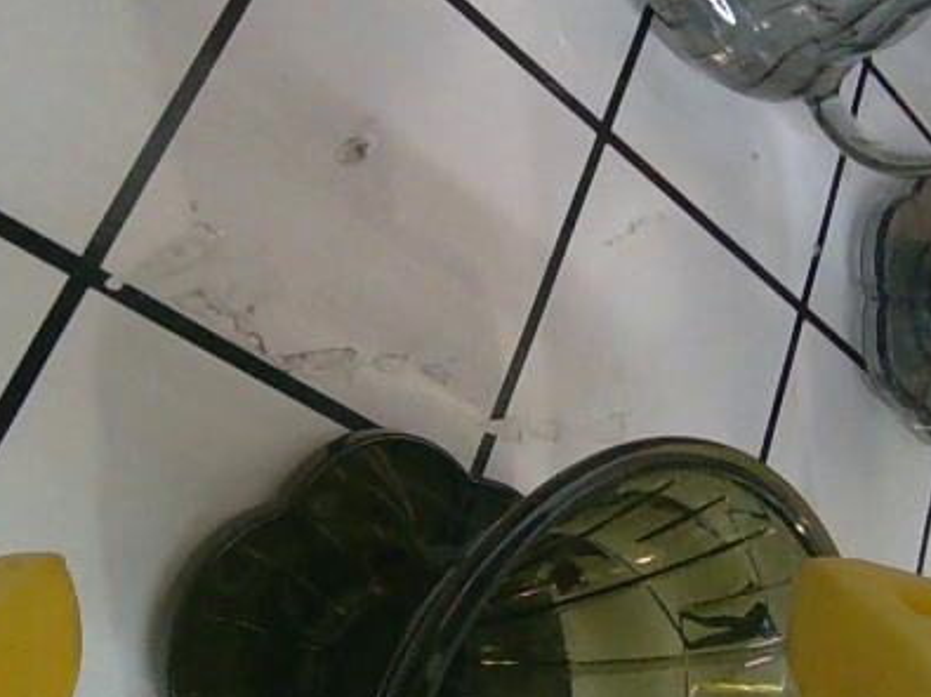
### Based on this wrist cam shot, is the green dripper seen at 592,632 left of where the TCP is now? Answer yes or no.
no

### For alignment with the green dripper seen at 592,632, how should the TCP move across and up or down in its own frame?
Right: 32 millimetres, then down: 72 millimetres.

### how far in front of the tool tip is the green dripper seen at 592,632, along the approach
Roughly 60 millimetres.

